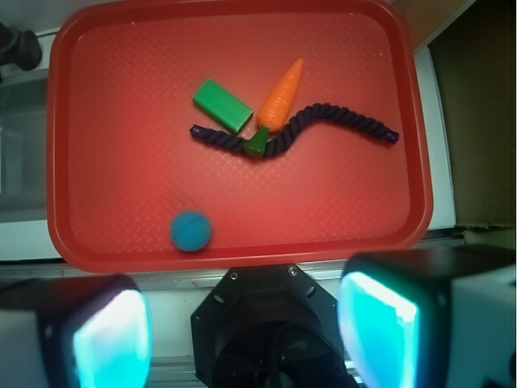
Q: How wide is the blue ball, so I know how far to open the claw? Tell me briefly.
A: Just about 40 mm.
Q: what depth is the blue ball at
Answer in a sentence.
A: It's about 256 mm away.
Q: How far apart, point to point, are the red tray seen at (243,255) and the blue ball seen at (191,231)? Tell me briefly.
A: Just about 60 mm.
